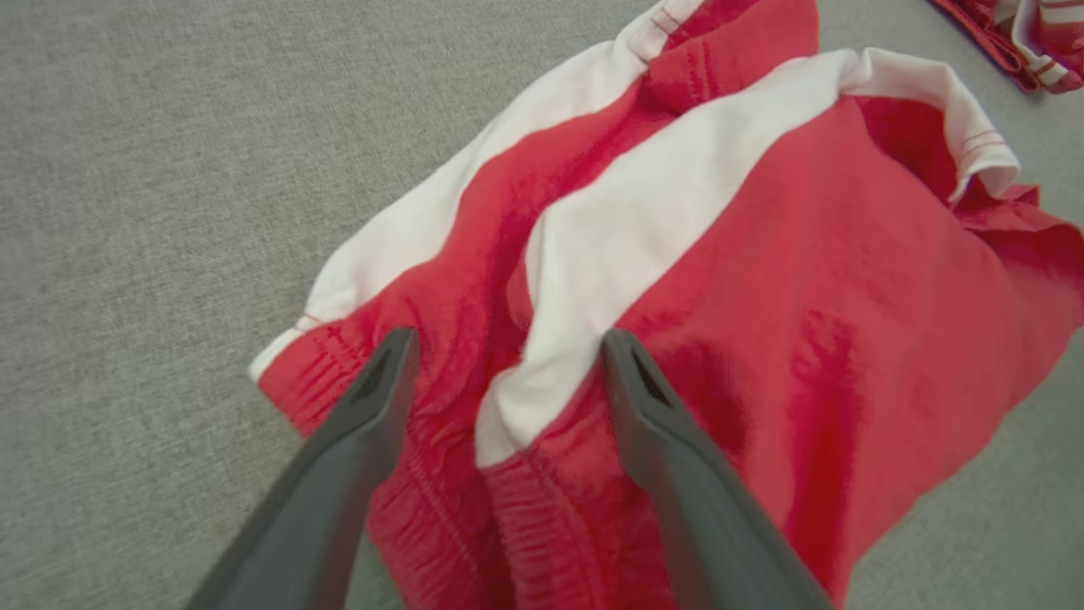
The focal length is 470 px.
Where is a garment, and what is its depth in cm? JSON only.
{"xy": [739, 194], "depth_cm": 11.8}
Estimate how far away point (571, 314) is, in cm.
10.4
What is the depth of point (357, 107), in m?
0.153
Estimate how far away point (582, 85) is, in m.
0.161
